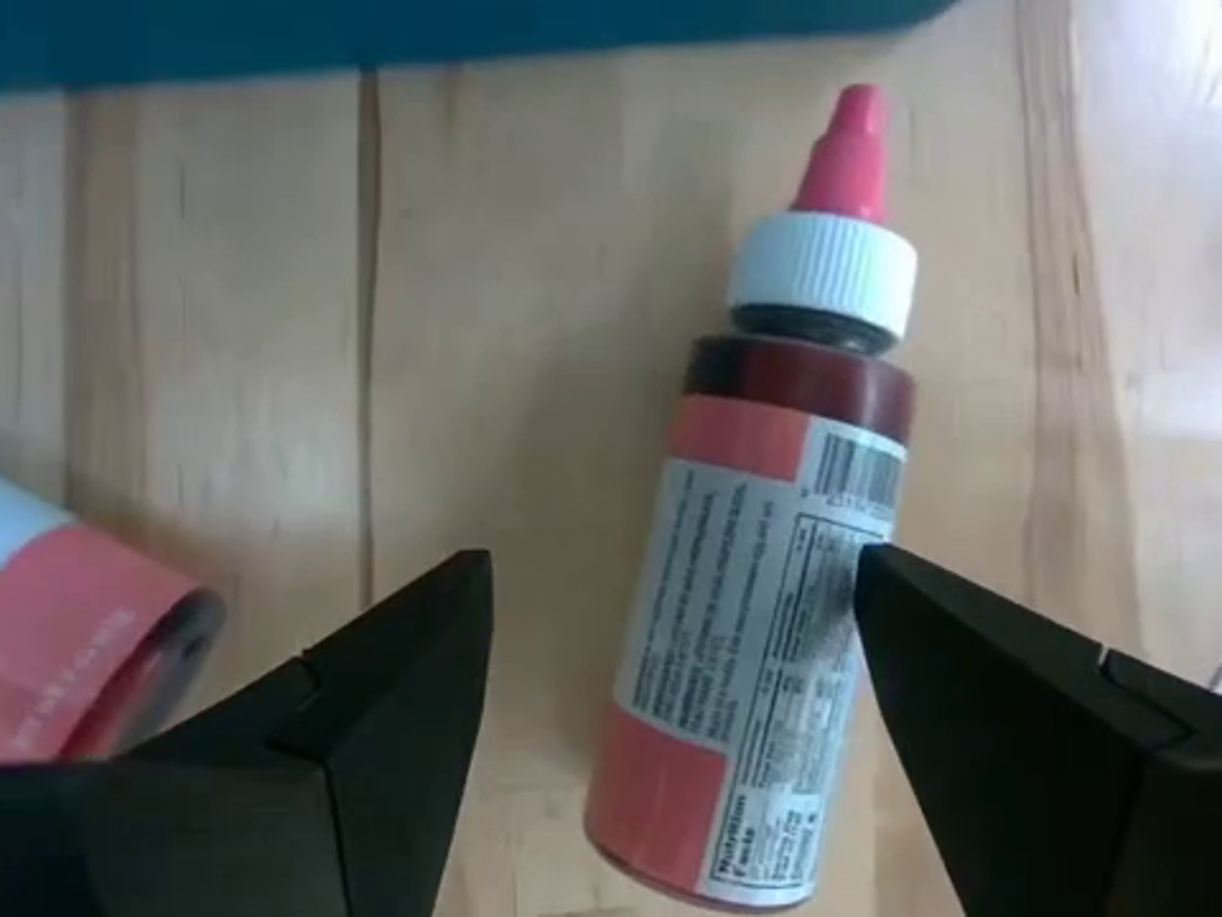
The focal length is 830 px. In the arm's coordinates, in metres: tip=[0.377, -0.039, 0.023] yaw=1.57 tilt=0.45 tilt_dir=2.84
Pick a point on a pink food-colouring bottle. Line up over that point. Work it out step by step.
Pink food-colouring bottle: at (759, 676)
Going straight down, the gripper lands at: (695, 595)
Offset right in the picture ≈ 0.008 m
Offset up in the picture ≈ -0.010 m
Picture right, in the arm's axes = (cos(yaw), sin(yaw)) = (cos(1.57), sin(1.57)) = (0.001, 1.000)
Picture up, in the arm's axes = (-sin(yaw), cos(yaw)) = (-1.000, 0.001)
Move = offset right × picture right + offset up × picture up = 0.008 × (0.001, 1.000) + (-0.010) × (-1.000, 0.001) = (0.010, 0.008) m
Goal = tip + move = (0.377, -0.039) + (0.010, 0.008) = (0.387, -0.031) m
Length of the move = √(0.010² + 0.008²) = 0.013 m
Lined up to begin with (within 0.02 m)? 0.013 < 0.02, so yes
